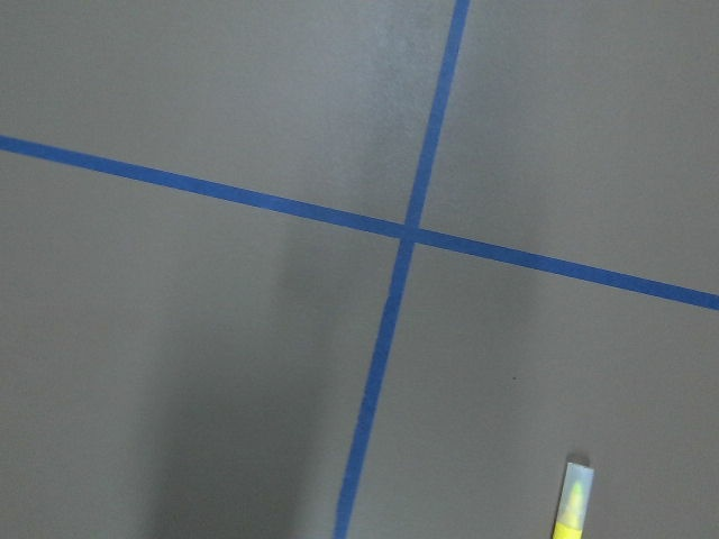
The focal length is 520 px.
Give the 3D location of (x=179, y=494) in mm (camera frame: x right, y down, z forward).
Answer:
(-111, 140, 318)

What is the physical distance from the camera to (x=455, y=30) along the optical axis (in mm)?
371

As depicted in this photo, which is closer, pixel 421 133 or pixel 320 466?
pixel 320 466

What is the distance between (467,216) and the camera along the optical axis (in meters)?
0.351

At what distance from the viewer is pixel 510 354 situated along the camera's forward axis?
337mm

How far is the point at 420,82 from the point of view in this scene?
1.197 ft

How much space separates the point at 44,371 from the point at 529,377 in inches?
12.20

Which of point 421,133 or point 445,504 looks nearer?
point 445,504

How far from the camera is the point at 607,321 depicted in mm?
342

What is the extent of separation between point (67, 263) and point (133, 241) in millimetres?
44

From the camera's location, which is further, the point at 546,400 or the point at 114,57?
the point at 114,57

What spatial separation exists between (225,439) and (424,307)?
5.96 inches

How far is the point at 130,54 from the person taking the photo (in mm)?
363

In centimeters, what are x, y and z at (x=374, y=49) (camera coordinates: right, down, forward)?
(1.1, -15.5, 36.8)

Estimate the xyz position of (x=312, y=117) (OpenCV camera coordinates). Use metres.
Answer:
(-0.032, -0.104, 0.359)

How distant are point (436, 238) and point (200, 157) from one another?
0.554 feet

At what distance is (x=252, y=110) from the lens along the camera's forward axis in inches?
14.11

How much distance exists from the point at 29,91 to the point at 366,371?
300 millimetres

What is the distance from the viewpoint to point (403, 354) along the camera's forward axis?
335mm

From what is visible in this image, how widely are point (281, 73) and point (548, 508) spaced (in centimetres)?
33.7

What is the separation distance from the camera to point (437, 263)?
34.5 centimetres
